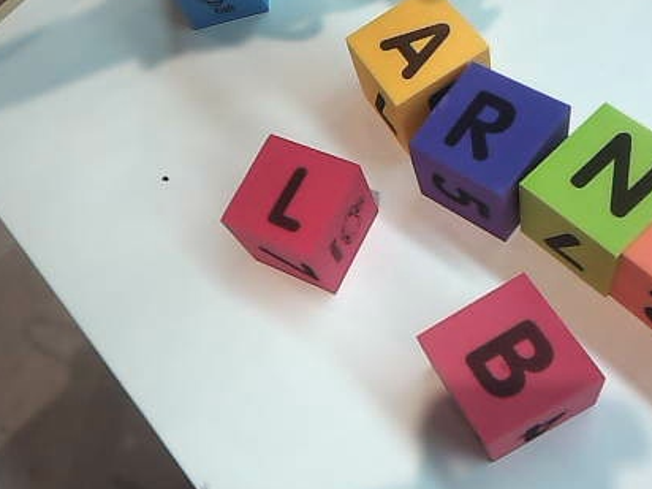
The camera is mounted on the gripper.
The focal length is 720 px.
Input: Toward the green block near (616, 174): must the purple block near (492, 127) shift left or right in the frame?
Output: right
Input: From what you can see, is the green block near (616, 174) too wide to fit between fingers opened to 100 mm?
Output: no
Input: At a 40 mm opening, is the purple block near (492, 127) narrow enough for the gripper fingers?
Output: no
